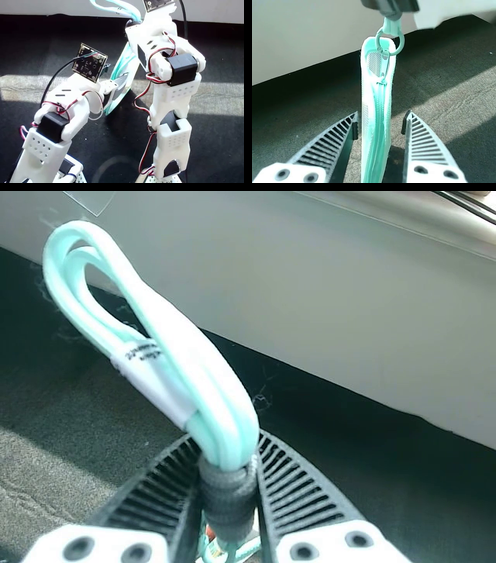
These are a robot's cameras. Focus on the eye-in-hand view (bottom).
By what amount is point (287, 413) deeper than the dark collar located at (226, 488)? 37cm
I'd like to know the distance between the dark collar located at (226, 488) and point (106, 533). 3cm
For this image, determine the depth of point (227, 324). 50cm
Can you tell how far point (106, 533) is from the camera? 8cm
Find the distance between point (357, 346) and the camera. 42cm
